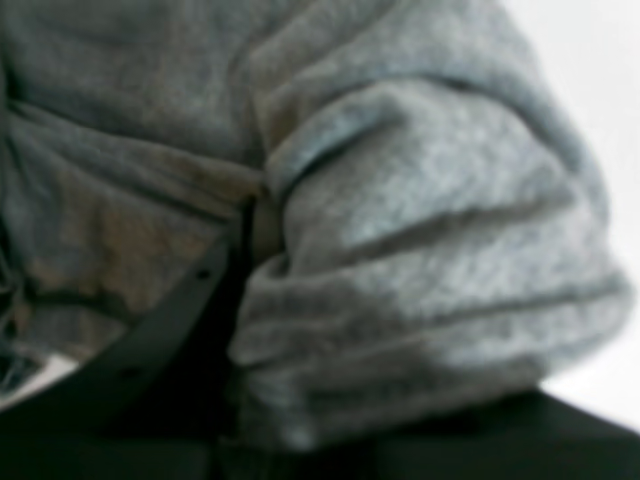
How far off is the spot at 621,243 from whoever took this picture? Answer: 17.0cm
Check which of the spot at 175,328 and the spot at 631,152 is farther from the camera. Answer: the spot at 631,152
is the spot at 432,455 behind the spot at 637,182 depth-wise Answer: nope
